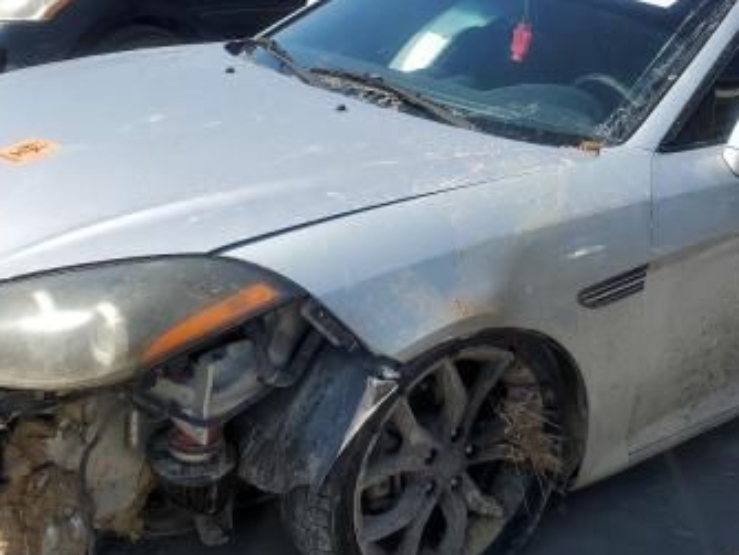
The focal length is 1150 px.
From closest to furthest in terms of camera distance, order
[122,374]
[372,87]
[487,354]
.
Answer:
[122,374], [487,354], [372,87]

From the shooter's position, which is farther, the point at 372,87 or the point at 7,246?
the point at 372,87

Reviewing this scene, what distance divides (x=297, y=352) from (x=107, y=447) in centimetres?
45

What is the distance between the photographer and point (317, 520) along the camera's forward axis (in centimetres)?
256

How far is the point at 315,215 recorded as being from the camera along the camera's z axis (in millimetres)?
2490

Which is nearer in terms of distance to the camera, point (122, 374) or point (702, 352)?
point (122, 374)

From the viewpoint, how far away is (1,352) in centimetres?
228

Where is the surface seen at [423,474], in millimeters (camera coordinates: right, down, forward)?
(131, 469, 2757)

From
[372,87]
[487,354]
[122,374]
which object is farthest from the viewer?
[372,87]

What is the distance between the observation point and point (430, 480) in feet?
9.10

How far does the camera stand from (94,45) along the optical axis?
18.9ft

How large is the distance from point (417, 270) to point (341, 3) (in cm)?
184

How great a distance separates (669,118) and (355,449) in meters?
1.27

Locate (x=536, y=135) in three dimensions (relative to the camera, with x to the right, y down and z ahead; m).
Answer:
(0.44, -0.37, 2.99)

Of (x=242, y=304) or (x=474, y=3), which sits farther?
(x=474, y=3)

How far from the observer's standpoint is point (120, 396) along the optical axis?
243 centimetres

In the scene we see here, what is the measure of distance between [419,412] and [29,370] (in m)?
0.92

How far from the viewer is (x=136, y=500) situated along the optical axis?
8.56 ft

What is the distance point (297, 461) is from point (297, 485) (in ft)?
0.20

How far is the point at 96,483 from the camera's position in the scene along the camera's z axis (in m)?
2.53

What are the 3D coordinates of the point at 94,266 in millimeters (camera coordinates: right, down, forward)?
(-553, -23, 2357)

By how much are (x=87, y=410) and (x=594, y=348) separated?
47.9 inches

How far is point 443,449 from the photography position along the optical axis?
2.77 meters
